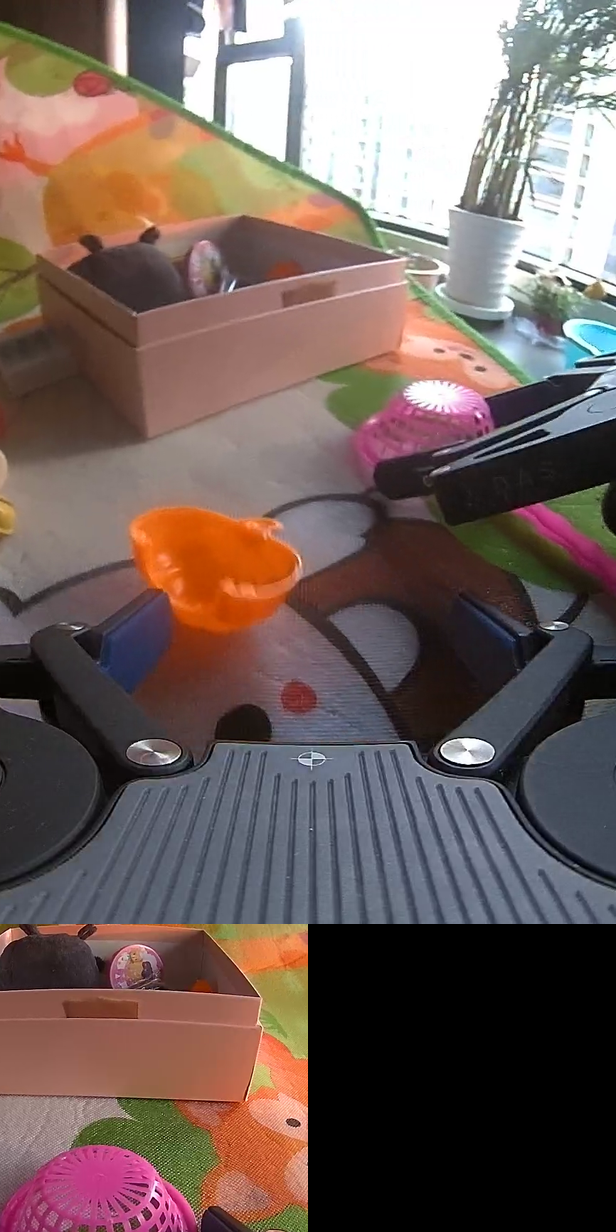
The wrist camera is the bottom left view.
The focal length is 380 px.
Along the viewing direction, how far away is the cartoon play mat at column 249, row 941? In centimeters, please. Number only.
42.7
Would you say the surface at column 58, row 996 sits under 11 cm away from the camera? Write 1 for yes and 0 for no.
0
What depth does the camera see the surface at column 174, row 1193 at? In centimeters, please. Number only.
12.7
